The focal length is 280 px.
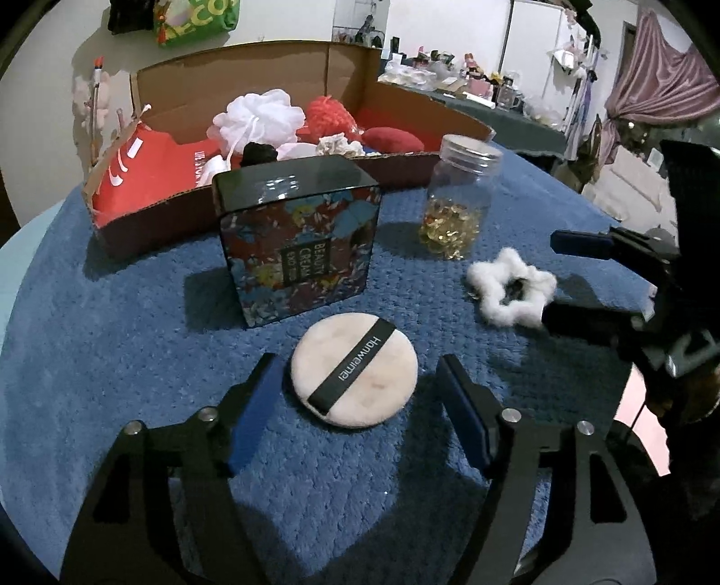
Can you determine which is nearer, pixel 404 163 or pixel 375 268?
pixel 375 268

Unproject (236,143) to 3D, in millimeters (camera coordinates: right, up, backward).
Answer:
(-112, 133, -215)

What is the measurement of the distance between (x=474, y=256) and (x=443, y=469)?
0.481 feet

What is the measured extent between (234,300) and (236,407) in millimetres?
77

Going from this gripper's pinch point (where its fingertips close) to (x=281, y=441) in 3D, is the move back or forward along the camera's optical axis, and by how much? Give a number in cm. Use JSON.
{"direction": "back", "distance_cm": 3.5}

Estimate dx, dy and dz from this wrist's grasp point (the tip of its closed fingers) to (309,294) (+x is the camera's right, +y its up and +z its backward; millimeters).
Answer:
(-23, 31, -5)

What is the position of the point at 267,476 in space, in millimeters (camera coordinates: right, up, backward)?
(-34, -72, -84)

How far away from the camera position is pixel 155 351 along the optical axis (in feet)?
0.362

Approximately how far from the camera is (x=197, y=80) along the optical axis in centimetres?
25.0

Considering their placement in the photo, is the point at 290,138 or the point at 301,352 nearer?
the point at 301,352

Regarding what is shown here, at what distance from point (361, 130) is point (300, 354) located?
37.3 centimetres

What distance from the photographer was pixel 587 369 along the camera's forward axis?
0.126 metres

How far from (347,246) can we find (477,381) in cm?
9.0

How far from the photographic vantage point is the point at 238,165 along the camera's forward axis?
8.57 inches

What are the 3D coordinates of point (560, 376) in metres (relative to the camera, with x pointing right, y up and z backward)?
(0.117, -0.052, -0.122)

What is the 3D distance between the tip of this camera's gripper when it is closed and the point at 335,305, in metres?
0.032

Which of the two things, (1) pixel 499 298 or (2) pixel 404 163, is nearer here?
(1) pixel 499 298

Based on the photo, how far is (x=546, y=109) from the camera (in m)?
1.049

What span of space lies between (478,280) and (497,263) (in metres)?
0.025

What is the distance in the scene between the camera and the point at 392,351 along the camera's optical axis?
11.6 centimetres

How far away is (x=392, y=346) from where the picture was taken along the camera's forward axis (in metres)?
0.118

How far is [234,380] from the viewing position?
0.362ft

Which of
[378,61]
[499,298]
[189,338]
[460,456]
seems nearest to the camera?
[460,456]

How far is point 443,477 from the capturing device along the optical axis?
0.089 m

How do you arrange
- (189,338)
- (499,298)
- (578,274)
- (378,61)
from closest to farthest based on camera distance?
(189,338) → (499,298) → (578,274) → (378,61)

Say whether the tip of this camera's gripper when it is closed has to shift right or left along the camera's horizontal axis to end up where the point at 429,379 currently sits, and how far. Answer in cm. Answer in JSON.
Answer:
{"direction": "right", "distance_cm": 3.3}

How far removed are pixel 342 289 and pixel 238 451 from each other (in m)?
0.097
